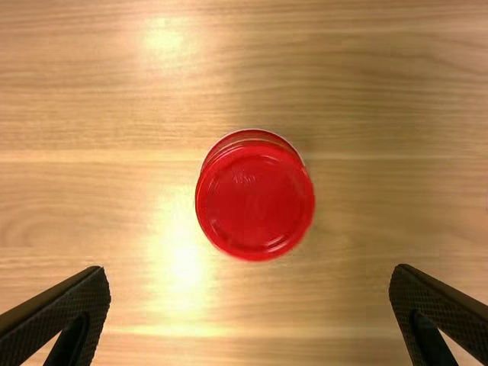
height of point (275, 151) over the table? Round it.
about 11 cm
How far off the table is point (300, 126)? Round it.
about 0 cm
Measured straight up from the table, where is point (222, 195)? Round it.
about 11 cm
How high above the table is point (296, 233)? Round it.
about 11 cm
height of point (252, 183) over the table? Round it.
about 11 cm
